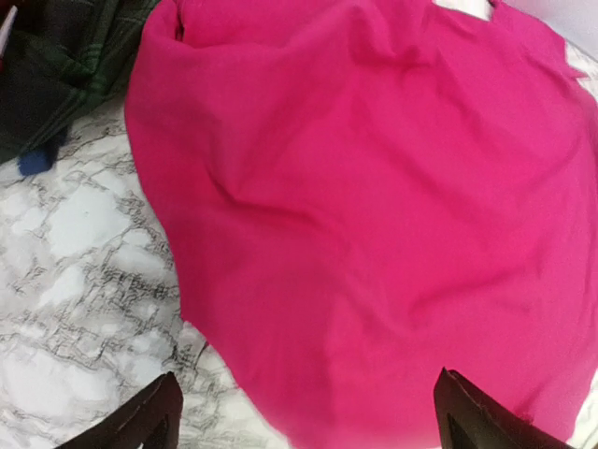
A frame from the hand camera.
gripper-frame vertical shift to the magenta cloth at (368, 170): up: 3.8 cm
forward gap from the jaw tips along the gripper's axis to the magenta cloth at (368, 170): 14.0 cm
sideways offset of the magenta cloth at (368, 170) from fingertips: right: 4.1 cm
